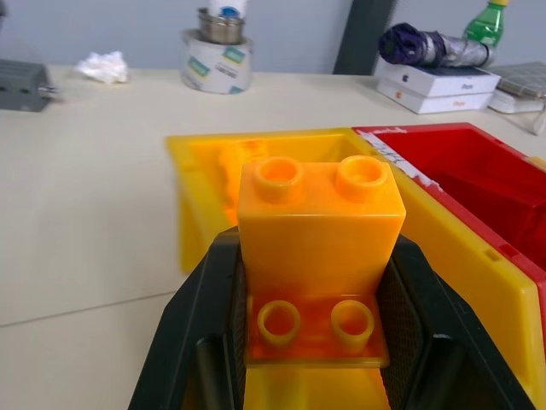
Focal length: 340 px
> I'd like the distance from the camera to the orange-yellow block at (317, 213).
69mm
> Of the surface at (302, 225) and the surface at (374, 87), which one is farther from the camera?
the surface at (374, 87)
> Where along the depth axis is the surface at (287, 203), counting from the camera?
71mm
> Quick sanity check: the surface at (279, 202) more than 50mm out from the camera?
yes
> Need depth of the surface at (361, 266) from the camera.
76mm
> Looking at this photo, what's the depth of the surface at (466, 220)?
159mm
